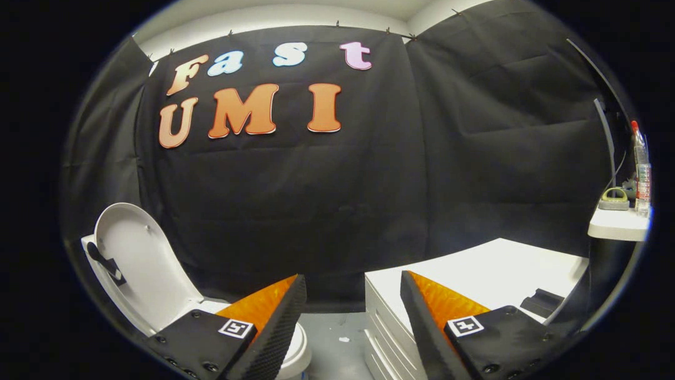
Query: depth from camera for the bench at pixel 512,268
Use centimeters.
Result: 32.9cm
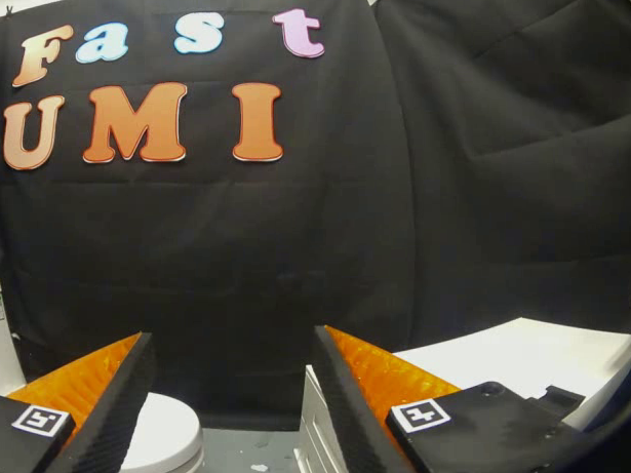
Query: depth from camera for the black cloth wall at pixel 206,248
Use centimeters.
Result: 112.2cm
